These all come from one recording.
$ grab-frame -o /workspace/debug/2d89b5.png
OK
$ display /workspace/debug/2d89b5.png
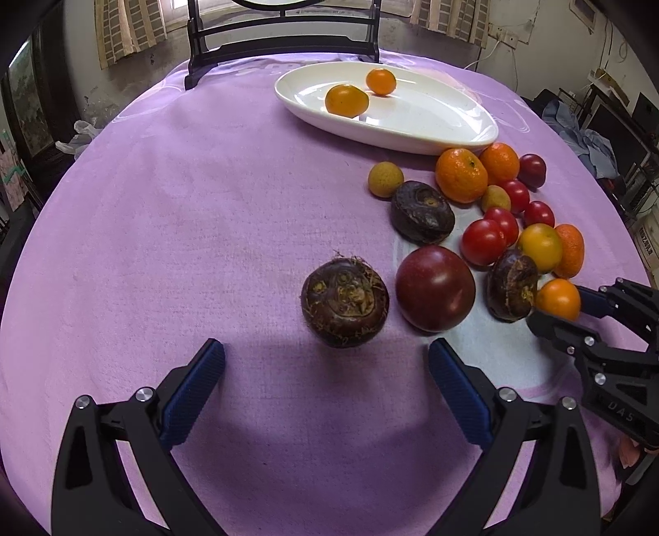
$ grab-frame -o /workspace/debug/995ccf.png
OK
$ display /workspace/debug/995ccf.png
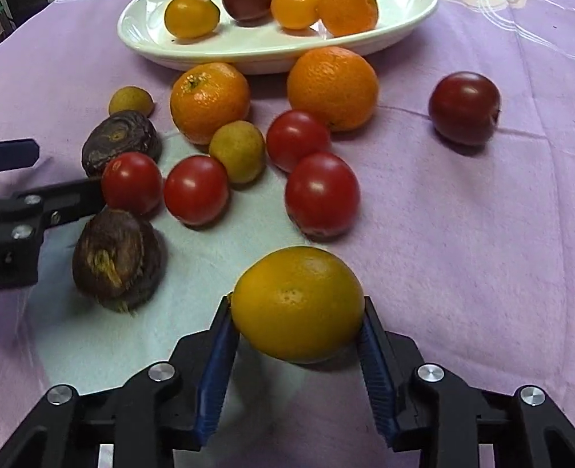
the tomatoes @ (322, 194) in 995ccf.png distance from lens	5.1 in
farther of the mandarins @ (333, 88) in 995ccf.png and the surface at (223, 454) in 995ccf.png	The mandarins @ (333, 88) in 995ccf.png
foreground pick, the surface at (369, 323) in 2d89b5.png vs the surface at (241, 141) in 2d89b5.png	The surface at (369, 323) in 2d89b5.png
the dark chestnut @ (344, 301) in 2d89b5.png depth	4.3 in
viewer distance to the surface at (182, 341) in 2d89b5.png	4.5 in
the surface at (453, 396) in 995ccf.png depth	2.6 in
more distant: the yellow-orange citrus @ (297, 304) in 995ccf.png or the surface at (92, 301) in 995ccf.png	The surface at (92, 301) in 995ccf.png
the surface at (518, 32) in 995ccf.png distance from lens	8.6 in
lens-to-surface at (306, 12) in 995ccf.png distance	7.9 in
